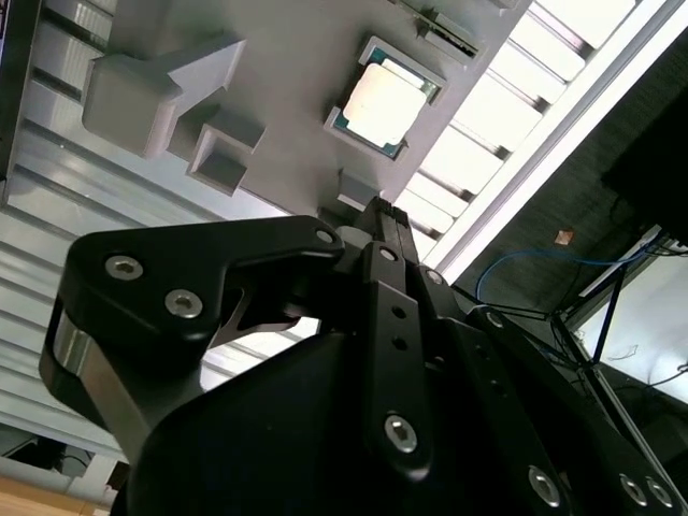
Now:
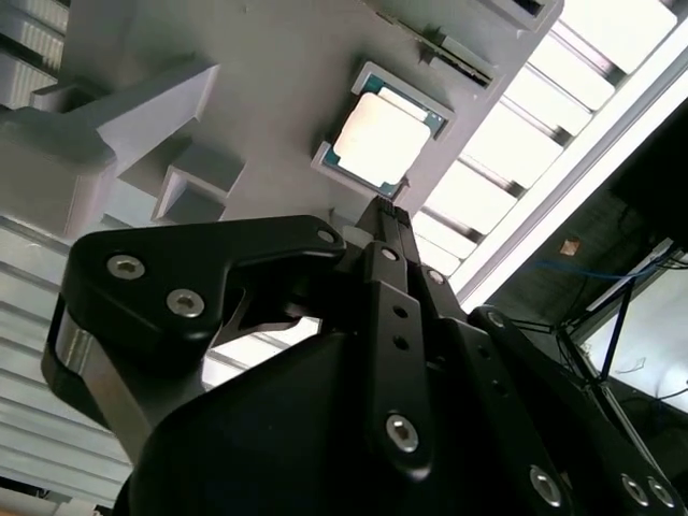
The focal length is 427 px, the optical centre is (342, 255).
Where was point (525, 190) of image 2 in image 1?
[510, 153]
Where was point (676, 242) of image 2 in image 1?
[664, 228]
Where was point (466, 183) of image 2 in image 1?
[457, 146]
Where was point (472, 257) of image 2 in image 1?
[464, 215]
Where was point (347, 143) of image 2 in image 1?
[355, 108]
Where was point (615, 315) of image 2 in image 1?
[607, 302]
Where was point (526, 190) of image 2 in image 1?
[511, 153]
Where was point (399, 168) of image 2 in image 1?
[399, 130]
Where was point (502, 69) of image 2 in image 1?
[487, 42]
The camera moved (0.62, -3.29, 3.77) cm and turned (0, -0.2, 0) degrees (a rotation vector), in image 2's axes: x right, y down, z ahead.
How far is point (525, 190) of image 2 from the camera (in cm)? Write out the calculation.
Match in image 1: (510, 153)
Lens distortion: small
With the camera's turn undone = (510, 153) rotated by (0, 0.2, 0) degrees = (512, 153)
Parallax in y = 153 - 190 = -37 px
Pixels from centre = 153 - 255 = -102 px
Depth = (focal length * move down - pixels from centre * move ahead) / parallax = (427 * (-3.29) - (-102) * 3.77) / (-37) = (-1404.83 - (-384.54)) / (-37) = -1020.29 / (-37) = 27.6 cm
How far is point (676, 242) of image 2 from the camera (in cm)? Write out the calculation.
Match in image 1: (664, 228)
Lens distortion: small
With the camera's turn undone = (664, 228) rotated by (0, 0.2, 0) degrees = (666, 228)
Parallax in y = 228 - 242 = -14 px
Pixels from centre = 228 - 255 = -27 px
Depth = (focal length * move down - pixels from centre * move ahead) / parallax = (427 * (-3.29) - (-27) * 3.77) / (-14) = (-1404.83 - (-101.79)) / (-14) = -1303.04 / (-14) = 93.1 cm
